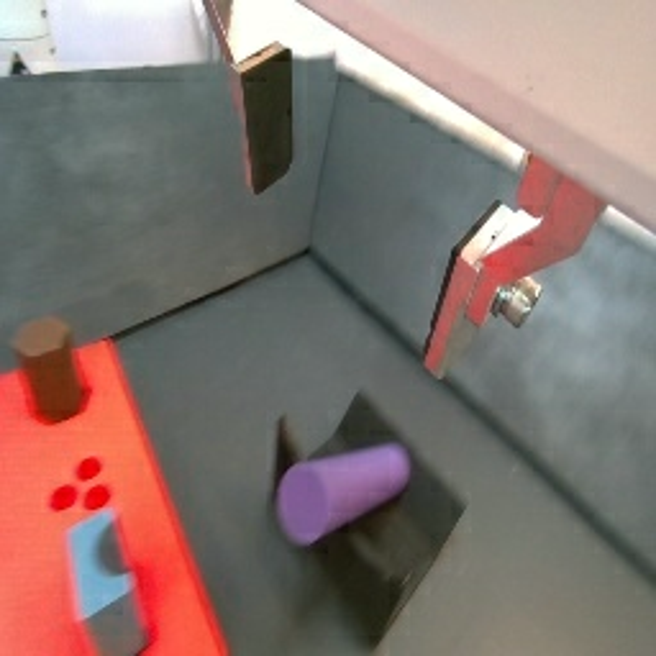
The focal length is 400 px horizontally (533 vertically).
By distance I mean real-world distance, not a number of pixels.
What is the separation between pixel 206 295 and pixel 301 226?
6.18 inches

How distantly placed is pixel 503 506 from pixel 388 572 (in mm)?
180

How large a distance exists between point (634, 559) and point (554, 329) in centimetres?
17.1

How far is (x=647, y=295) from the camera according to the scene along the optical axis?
1.287 feet

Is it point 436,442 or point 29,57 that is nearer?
point 436,442

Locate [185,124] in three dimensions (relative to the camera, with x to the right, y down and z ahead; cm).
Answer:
(-15.9, -18.3, 47.1)

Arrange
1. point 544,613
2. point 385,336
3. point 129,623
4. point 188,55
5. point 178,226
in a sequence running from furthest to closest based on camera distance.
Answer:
point 188,55, point 385,336, point 178,226, point 544,613, point 129,623

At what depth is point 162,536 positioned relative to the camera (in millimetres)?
255

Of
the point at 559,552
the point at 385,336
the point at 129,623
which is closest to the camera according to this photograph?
the point at 129,623

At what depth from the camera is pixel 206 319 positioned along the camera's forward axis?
0.46m

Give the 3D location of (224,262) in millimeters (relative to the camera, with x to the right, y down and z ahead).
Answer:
(-117, -63, 491)

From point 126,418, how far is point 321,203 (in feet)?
1.19

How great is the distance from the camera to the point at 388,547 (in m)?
0.32

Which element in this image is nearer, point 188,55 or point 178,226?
point 178,226

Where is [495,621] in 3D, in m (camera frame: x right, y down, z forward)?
(0.136, 0.168, 0.307)

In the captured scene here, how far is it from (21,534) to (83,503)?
34 mm

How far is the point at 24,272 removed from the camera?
1.220 ft

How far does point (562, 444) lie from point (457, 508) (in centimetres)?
15.0

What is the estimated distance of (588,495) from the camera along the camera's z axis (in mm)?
377

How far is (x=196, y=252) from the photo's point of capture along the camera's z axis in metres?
0.47

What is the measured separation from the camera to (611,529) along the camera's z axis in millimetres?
366

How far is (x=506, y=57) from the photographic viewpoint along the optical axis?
63 millimetres

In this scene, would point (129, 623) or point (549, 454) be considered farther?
point (549, 454)
